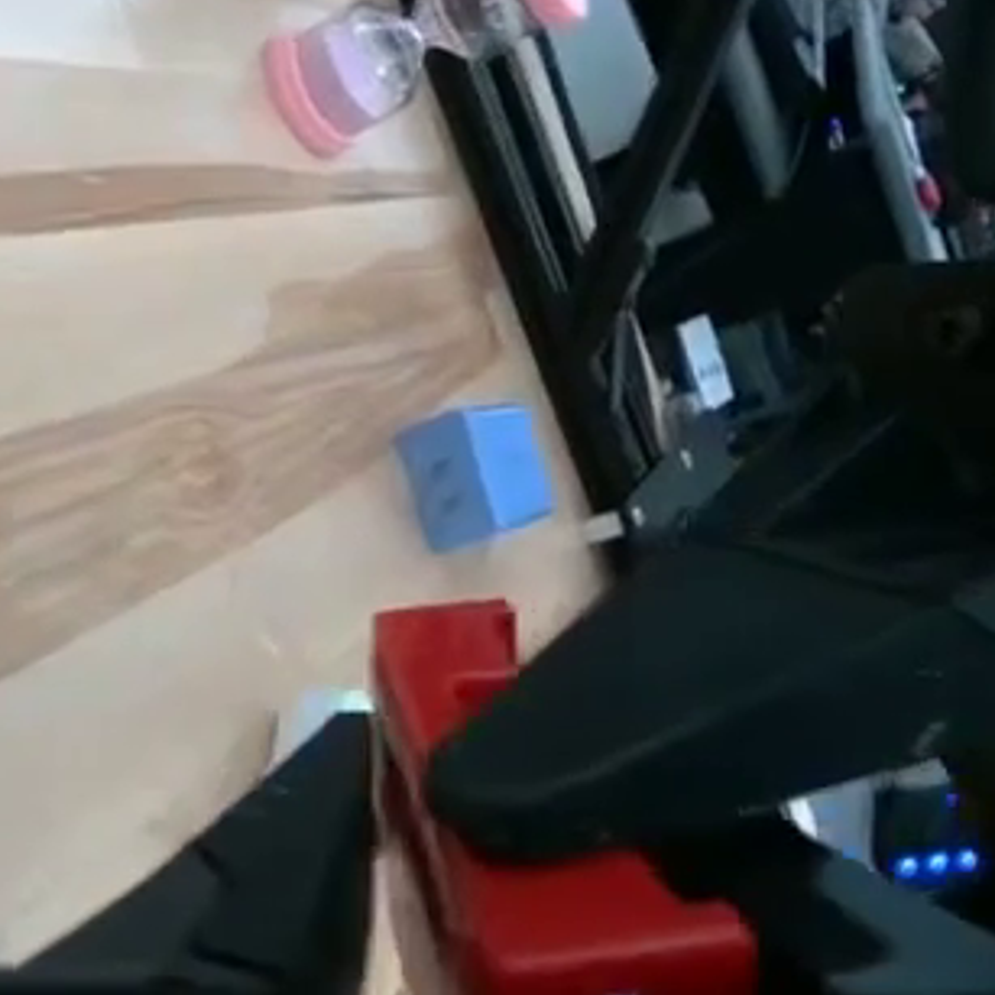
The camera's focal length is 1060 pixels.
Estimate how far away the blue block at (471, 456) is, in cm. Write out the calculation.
Actual size ≈ 4.4 cm
Edge pixels: (456, 408), (495, 532)
Size in pixels = sqrt((495 - 456)^2 + (532 - 408)^2) = 130 px
Depth = focal length * actual size / size in pixels = 1060 * 4.4 / 130 = 35.9 cm
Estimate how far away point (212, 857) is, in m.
0.073
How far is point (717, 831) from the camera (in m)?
0.077
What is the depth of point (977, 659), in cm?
7.5
